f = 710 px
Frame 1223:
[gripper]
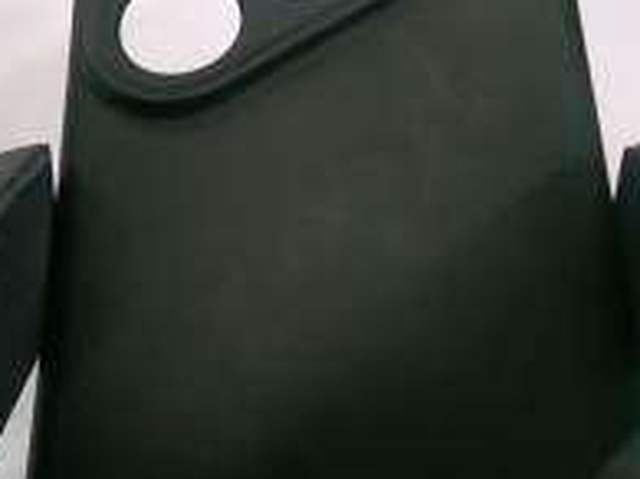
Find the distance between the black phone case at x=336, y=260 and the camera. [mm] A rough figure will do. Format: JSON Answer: {"answer_mm": 93}
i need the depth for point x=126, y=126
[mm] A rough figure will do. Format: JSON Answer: {"answer_mm": 98}
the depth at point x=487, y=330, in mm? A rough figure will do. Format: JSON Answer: {"answer_mm": 92}
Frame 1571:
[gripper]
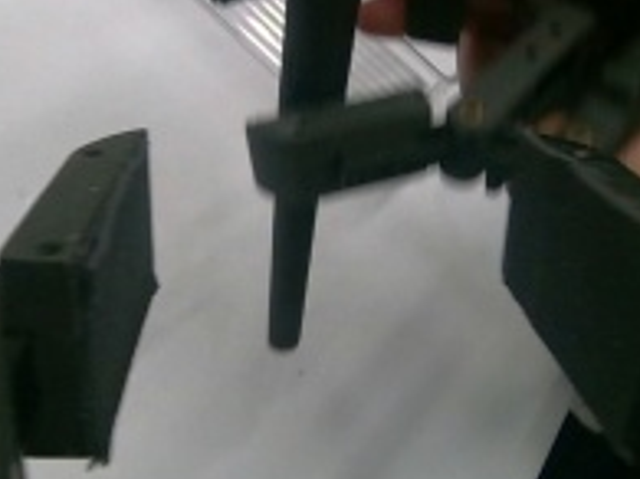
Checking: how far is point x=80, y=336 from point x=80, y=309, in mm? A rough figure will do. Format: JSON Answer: {"answer_mm": 3}
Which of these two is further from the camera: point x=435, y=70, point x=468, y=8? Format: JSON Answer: {"answer": "point x=435, y=70"}
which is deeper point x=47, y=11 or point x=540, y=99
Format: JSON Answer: {"answer": "point x=47, y=11"}
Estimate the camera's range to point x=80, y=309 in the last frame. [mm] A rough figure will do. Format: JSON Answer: {"answer_mm": 73}
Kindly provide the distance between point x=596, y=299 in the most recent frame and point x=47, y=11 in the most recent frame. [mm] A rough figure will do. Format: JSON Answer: {"answer_mm": 323}
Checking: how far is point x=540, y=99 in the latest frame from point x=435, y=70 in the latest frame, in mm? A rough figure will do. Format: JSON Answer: {"answer_mm": 309}
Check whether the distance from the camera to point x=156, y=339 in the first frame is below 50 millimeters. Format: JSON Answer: {"answer": false}
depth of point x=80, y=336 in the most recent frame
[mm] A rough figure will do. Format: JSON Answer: {"answer_mm": 74}
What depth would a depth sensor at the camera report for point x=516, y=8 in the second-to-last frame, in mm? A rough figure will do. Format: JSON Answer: {"answer_mm": 101}
